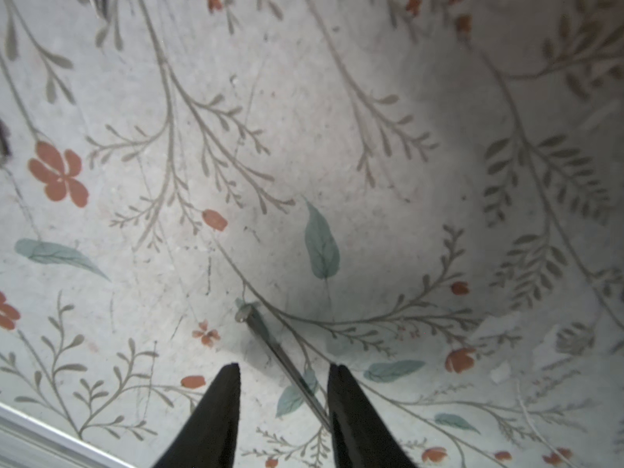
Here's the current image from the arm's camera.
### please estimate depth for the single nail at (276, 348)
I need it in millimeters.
Approx. 105 mm

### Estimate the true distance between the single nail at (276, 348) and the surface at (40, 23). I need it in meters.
Approx. 0.117 m

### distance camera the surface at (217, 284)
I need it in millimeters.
Approx. 92 mm

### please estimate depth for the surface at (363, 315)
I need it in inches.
Approx. 4.0 in

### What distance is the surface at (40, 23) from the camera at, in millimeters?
Approx. 59 mm

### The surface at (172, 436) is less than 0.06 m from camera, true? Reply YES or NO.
NO

